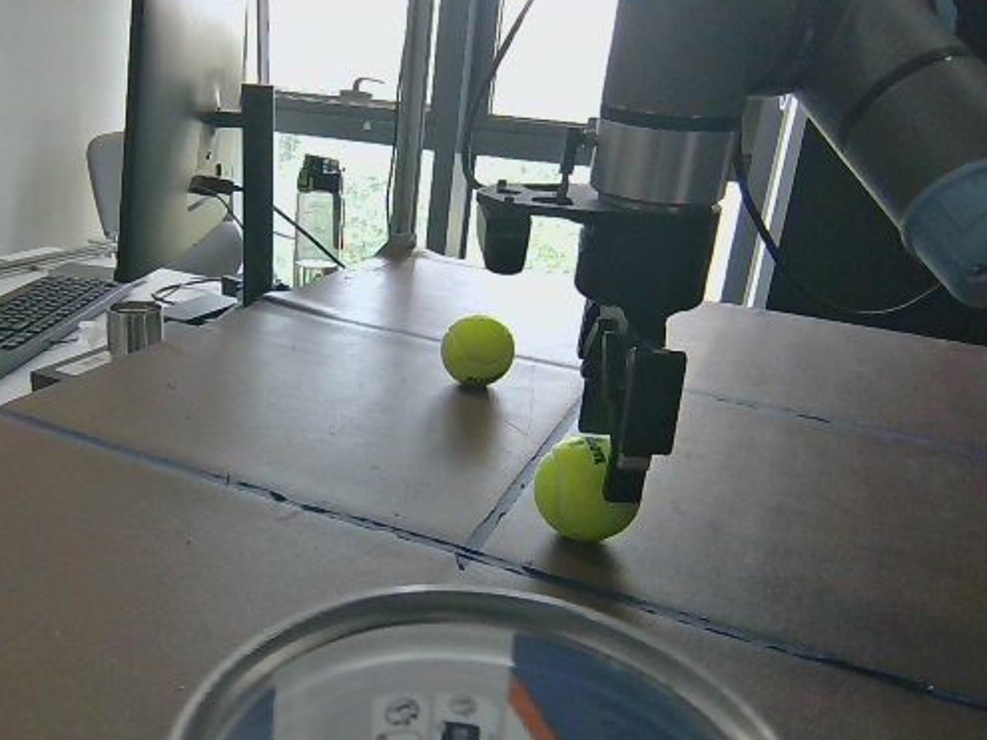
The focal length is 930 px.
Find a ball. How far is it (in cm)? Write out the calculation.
Location: (573, 507)
Opposite edges: (560, 443), (601, 539)
Size in pixels = sqrt((601 - 560)^2 + (539 - 443)^2) = 104 px
Physical size ≈ 6.4 cm
Depth = focal length * physical size / size in pixels = 930 * 6.4 / 104 = 57.2 cm
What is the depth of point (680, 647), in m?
0.50
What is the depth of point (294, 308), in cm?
106.6
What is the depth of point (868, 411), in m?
0.87
